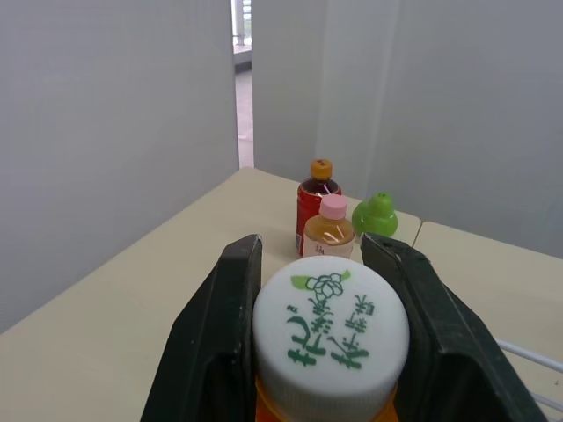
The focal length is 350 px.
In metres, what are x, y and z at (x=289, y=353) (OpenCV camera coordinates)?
(0.001, 0.025, 0.062)

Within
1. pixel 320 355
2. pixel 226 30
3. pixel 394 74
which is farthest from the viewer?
pixel 394 74

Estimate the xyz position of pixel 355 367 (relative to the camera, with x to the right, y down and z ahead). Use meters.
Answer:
(0.013, 0.027, 0.060)

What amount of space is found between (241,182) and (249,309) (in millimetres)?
677

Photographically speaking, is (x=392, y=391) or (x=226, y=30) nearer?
(x=392, y=391)

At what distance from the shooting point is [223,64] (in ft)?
2.495

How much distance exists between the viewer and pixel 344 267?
0.075 m

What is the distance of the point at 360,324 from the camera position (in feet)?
0.214

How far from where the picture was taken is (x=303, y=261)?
3.06 inches

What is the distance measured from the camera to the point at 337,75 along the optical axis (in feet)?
2.607

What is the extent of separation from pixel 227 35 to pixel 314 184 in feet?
1.569

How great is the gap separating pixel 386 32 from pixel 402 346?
967 mm

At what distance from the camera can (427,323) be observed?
2.38 inches

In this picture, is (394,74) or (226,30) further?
(394,74)

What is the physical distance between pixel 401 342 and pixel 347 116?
0.898 meters

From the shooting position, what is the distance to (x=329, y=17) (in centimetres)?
69.5

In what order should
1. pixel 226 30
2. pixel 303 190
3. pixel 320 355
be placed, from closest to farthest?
pixel 320 355
pixel 303 190
pixel 226 30

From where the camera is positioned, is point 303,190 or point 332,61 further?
point 332,61

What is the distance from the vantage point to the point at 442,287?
6.8 cm

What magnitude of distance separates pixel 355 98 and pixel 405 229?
463 mm

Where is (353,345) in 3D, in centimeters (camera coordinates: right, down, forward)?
(1.3, 2.4, 6.3)

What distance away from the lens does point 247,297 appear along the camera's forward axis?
6.6cm

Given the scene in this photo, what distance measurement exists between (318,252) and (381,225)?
16.2cm
